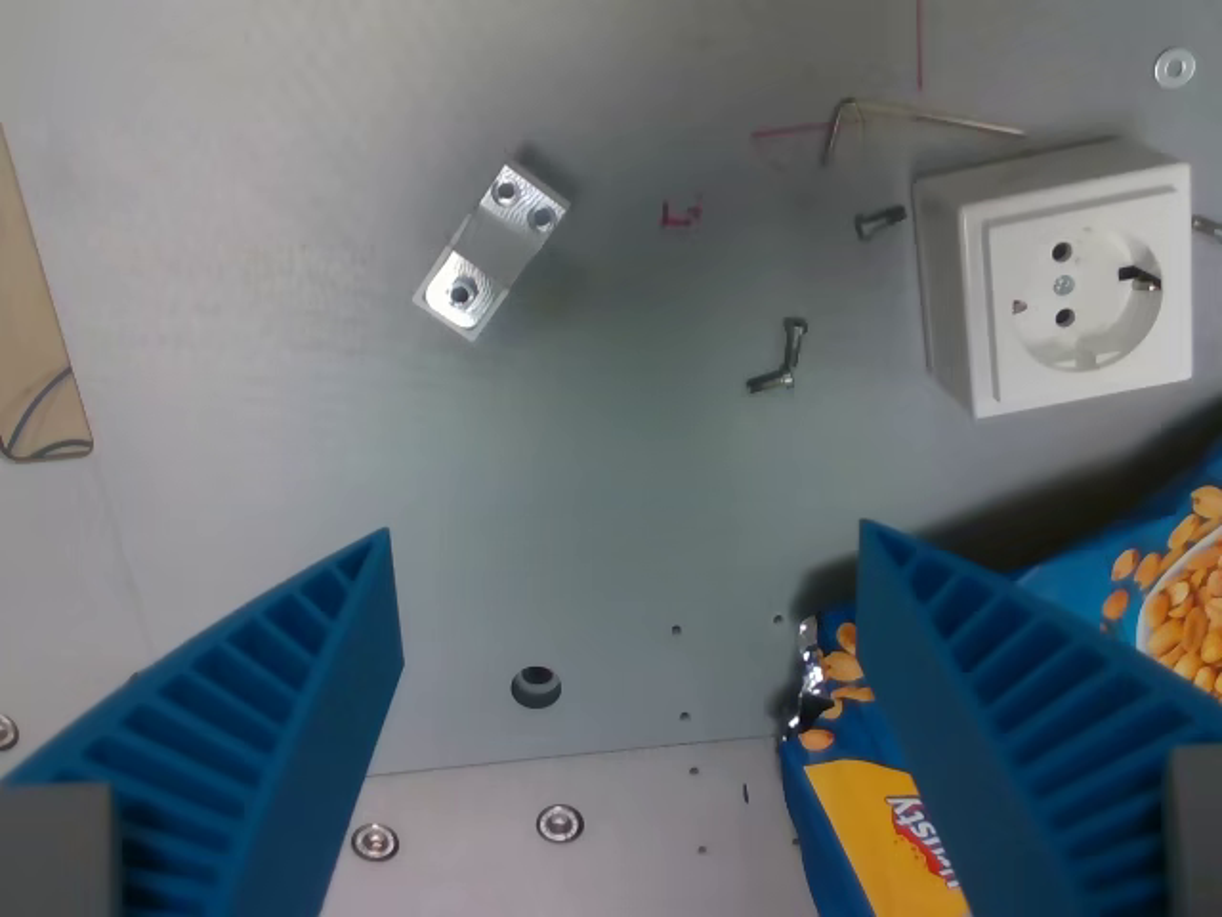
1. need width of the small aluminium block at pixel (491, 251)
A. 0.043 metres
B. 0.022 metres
B
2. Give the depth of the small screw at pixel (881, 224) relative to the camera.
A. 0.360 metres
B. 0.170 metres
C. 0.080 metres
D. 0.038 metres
A
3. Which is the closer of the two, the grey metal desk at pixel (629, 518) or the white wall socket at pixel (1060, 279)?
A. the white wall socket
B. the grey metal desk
A
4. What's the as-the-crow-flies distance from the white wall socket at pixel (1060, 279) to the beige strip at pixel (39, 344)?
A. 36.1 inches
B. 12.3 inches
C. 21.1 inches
B
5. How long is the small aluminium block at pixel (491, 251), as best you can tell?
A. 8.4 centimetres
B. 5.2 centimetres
B
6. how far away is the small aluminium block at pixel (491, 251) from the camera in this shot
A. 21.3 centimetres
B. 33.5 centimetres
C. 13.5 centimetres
B
